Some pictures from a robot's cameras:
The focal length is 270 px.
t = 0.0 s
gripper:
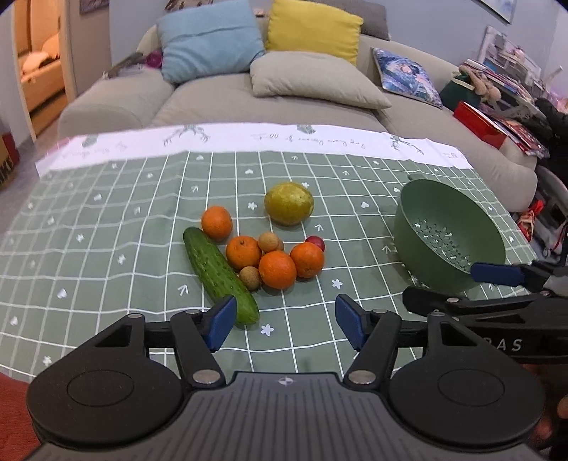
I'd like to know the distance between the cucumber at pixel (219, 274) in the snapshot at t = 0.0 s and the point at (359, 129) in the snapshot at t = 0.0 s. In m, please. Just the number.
0.599
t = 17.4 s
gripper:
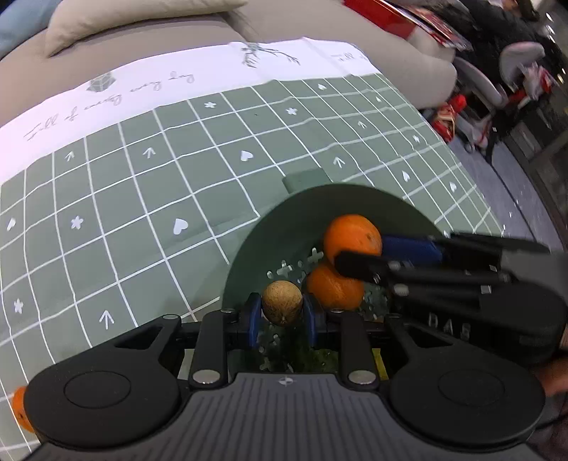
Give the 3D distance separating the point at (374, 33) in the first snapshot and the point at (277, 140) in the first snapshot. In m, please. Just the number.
1.093
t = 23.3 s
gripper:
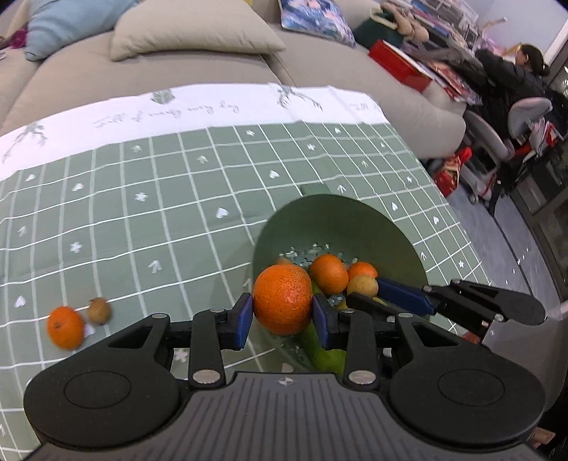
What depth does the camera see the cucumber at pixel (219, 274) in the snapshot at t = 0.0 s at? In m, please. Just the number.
0.280
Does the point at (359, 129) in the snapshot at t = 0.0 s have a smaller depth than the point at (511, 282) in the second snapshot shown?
no
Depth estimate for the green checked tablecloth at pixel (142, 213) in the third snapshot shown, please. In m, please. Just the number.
0.289
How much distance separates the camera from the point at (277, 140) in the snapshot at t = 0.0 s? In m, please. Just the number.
0.566
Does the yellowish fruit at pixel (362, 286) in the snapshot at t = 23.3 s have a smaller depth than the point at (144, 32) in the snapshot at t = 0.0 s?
yes
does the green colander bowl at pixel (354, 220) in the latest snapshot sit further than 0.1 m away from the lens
yes
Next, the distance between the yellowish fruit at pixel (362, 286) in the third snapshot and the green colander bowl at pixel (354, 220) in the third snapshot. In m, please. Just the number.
0.126
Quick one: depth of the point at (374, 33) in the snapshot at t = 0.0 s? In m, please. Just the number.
1.033
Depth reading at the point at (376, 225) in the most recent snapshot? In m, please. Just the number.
0.298
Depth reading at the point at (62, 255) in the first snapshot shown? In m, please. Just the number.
0.294
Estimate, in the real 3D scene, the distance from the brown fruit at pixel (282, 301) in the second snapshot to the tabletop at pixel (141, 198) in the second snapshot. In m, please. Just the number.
0.175
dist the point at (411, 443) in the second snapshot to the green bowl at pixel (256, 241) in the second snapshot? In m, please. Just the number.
0.137
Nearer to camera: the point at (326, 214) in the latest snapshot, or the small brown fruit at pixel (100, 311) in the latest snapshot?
small brown fruit at pixel (100, 311) in the latest snapshot
